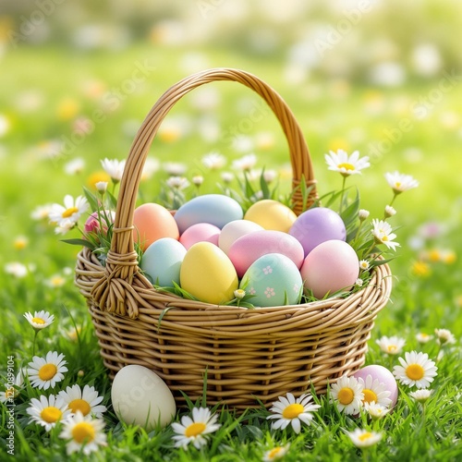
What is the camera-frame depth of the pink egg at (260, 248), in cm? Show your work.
Opposite edges: (228, 256), (302, 246)
Real size across the line of sight ≈ 5.7 cm
Size in pixels = √((302 − 228)² + (256 − 246)²) = 75 px
Focal length ≈ 1310 px
Depth = focal length × real size / size in pixels = 1310 × 5.7 / 75 = 99.6 cm
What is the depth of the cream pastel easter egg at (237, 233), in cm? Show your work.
Opposite edges: (220, 248), (255, 223)
Real size across the line of sight ≈ 3.4 cm
Size in pixels = √((255 − 220)² + (248 − 223)²) = 43 px
Depth = focal length × real size / size in pixels = 1310 × 3.4 / 43 = 103.6 cm
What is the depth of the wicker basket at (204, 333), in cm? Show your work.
Opposite edges: (234, 70), (234, 408)
Real size across the line of sight ≈ 24.7 cm
Size in pixels = 408 − 70 = 338 px
Depth = focal length × real size / size in pixels = 1310 × 24.7 / 338 = 95.7 cm
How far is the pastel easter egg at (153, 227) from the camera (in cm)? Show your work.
Opposite edges: (133, 237), (176, 223)
Real size across the line of sight ≈ 3.6 cm
Size in pixels = √((176 − 133)² + (237 − 223)²) = 45 px
Depth = focal length × real size / size in pixels = 1310 × 3.6 / 45 = 104.8 cm
